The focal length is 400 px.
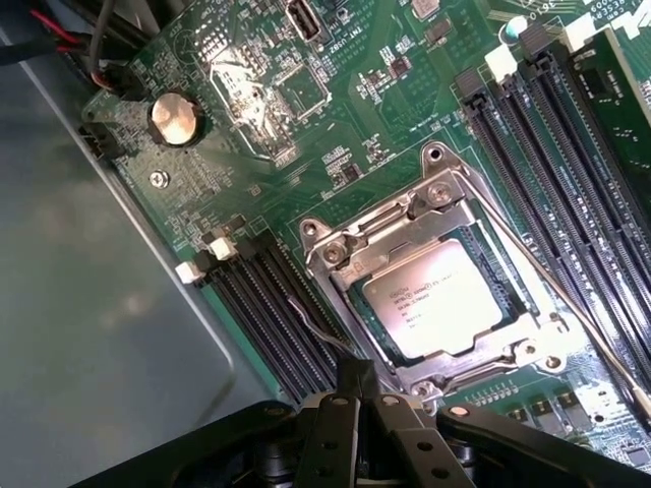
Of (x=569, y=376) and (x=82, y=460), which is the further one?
(x=569, y=376)

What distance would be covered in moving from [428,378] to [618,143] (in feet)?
0.354

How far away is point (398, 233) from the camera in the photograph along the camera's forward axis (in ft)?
0.492

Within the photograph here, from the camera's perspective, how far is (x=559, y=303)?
149mm

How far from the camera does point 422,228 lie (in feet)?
0.481

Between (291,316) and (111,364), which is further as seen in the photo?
(291,316)

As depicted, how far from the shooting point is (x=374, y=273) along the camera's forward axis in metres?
0.157

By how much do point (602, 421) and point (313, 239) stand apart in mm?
139

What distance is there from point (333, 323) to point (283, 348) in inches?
1.05

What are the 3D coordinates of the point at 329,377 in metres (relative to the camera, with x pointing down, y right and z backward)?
(0.059, 0.002, -0.182)

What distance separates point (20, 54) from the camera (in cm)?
13.3

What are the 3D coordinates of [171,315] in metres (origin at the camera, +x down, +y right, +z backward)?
(0.028, -0.065, -0.169)

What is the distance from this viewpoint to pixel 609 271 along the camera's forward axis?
5.47 inches

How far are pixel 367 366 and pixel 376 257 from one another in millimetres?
41

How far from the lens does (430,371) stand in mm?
164

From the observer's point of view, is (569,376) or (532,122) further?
(569,376)

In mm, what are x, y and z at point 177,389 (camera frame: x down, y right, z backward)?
(54, -57, -153)

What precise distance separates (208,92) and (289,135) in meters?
0.037

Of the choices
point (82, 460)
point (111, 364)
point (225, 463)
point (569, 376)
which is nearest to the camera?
point (225, 463)

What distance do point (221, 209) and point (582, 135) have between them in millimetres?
137

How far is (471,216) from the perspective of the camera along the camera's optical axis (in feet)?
0.464

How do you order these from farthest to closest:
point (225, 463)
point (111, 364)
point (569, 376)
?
point (569, 376)
point (111, 364)
point (225, 463)

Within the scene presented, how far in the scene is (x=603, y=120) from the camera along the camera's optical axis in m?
0.122
